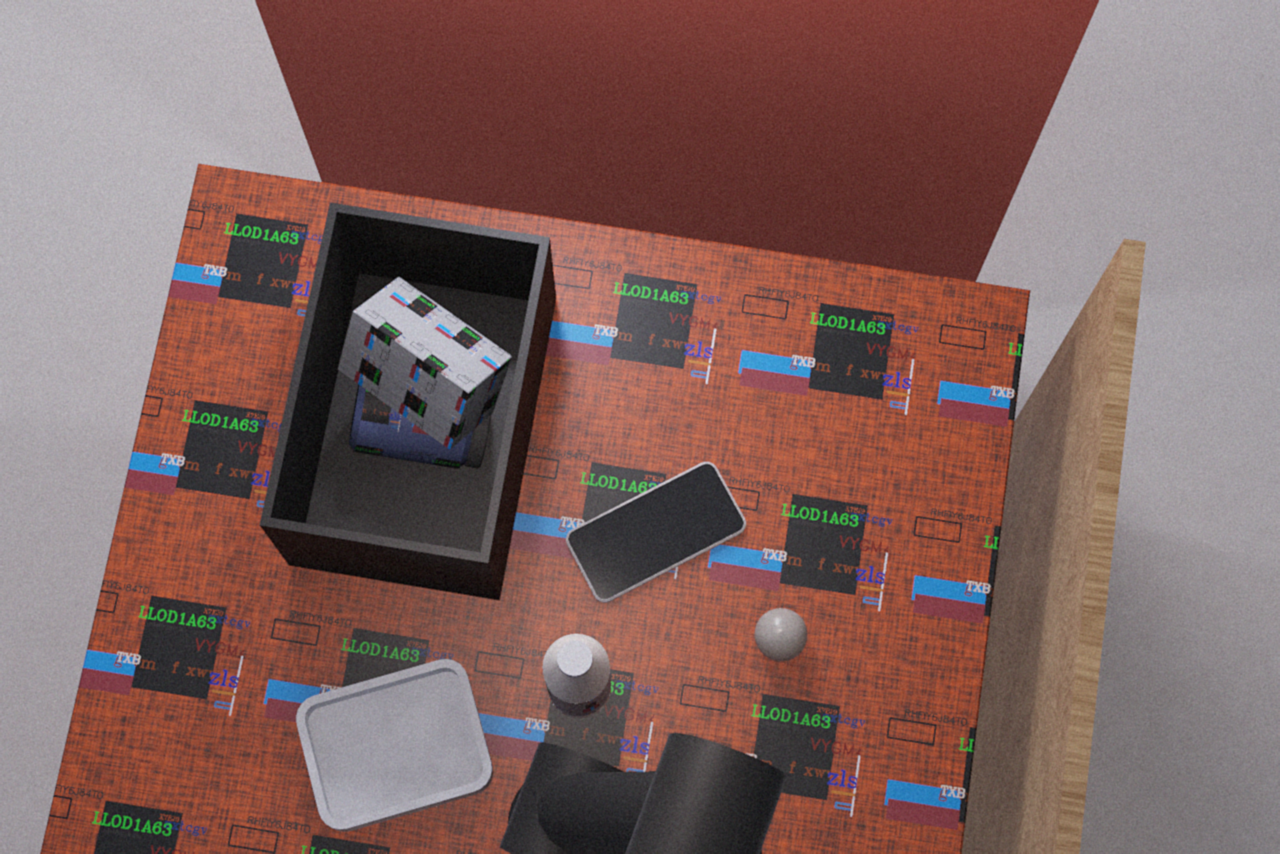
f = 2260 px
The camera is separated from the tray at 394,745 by two hundred six centimetres.
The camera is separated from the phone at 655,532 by two hundred ten centimetres.
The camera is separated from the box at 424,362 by one hundred ninety-seven centimetres.
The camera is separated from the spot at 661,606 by two hundred nine centimetres.
